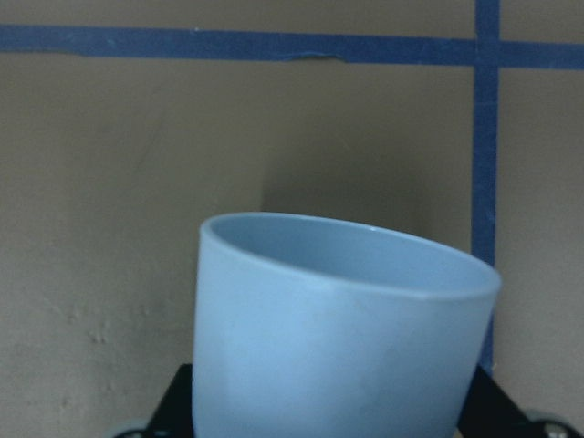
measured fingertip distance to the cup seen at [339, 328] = 7.8 cm.
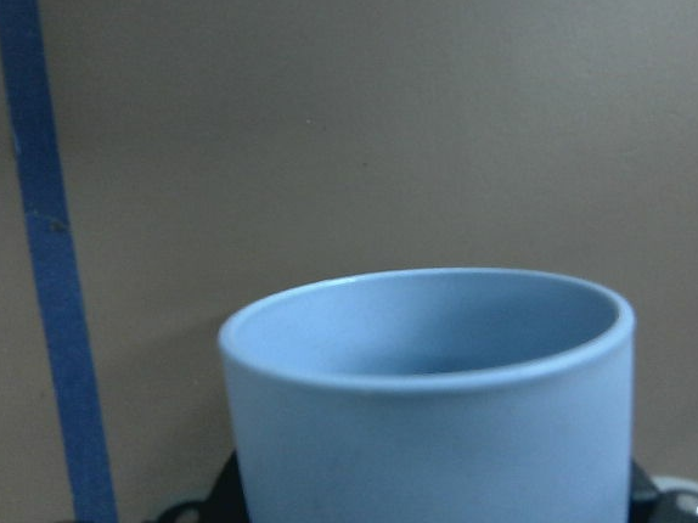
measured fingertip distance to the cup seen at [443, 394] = 7.6 cm.
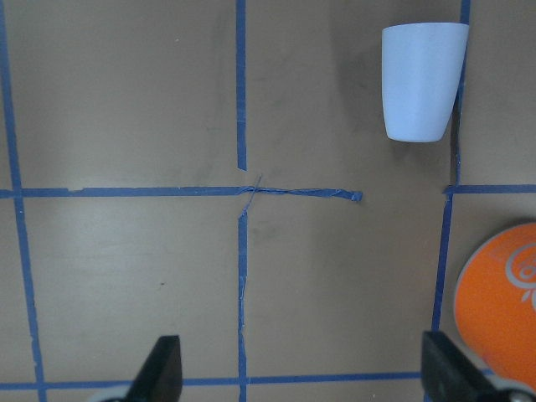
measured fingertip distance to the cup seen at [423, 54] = 29.4 cm.
